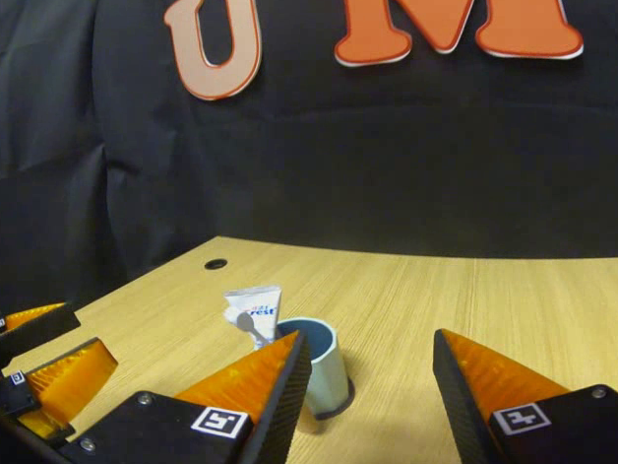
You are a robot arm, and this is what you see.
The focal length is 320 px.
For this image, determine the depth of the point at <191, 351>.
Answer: ~37.7cm
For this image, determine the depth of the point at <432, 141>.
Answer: ~43.9cm
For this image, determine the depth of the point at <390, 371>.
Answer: ~29.3cm
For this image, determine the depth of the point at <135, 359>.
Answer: ~36.9cm
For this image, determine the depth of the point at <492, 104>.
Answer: ~36.3cm
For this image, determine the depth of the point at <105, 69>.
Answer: ~62.4cm
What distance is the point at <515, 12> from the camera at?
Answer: ~26.0cm
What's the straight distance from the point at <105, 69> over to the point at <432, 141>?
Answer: ~82.6cm
